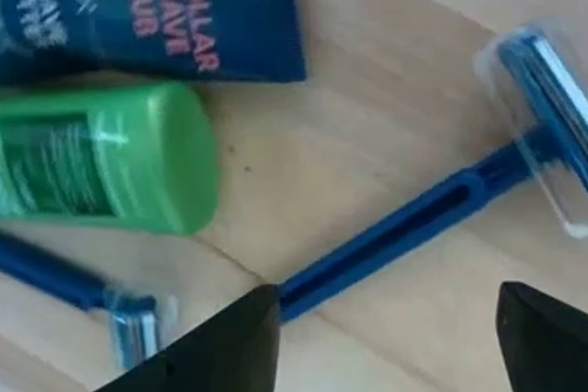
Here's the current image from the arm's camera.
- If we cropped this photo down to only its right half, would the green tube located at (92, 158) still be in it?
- No.
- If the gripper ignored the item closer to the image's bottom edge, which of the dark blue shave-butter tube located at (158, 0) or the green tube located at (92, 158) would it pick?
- The dark blue shave-butter tube.
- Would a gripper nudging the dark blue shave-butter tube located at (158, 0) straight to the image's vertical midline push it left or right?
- Right.
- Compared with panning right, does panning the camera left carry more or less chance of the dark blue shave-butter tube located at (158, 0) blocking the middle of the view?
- More.
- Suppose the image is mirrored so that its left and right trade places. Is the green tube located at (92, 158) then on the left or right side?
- Right.
